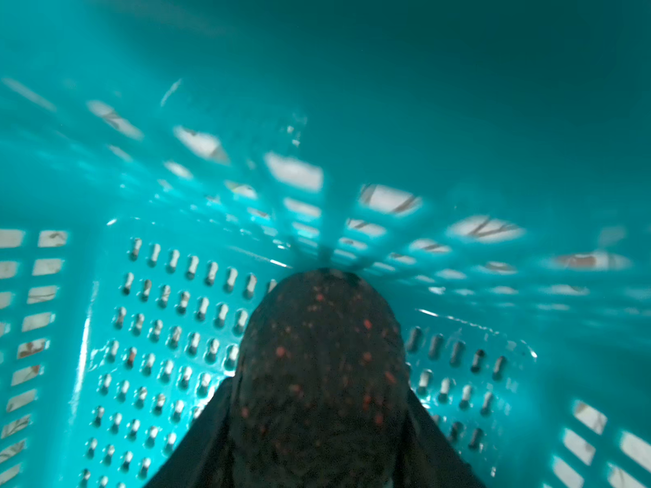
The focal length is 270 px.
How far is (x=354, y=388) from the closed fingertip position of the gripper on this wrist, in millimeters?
32

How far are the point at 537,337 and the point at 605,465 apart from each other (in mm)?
39

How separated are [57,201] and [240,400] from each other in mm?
93

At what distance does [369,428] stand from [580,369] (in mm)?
91

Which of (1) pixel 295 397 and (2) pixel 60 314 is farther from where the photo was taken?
(2) pixel 60 314

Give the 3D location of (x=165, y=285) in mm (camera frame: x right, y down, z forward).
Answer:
(-71, 17, 118)

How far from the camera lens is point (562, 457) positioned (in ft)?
0.349

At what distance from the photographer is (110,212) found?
110 mm

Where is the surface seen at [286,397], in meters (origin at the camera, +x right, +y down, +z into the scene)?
(-0.009, 0.034, 0.065)

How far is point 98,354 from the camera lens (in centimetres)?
12.2

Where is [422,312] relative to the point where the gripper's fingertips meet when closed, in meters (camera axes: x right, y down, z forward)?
(0.045, -0.021, 0.022)

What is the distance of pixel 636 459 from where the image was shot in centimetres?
9.0

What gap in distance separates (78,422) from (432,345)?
0.548 ft

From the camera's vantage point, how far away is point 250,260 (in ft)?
0.378

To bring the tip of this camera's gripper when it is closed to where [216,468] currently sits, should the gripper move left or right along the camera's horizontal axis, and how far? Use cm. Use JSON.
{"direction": "left", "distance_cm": 1.8}

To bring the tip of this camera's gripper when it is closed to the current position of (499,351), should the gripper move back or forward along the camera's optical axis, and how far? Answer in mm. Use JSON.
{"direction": "forward", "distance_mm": 23}

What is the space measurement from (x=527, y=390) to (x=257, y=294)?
118mm

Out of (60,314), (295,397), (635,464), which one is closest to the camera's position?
(295,397)

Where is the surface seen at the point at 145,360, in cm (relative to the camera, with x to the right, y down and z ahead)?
(-8.3, 5.0, 12.3)

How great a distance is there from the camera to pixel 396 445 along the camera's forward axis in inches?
2.66

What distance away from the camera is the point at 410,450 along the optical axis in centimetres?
6.7

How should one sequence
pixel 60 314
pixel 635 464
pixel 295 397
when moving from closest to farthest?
pixel 295 397 → pixel 635 464 → pixel 60 314

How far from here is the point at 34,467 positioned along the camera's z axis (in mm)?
121

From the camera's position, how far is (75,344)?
12.1 cm

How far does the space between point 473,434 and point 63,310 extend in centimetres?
18.4

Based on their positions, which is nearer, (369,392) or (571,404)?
(369,392)
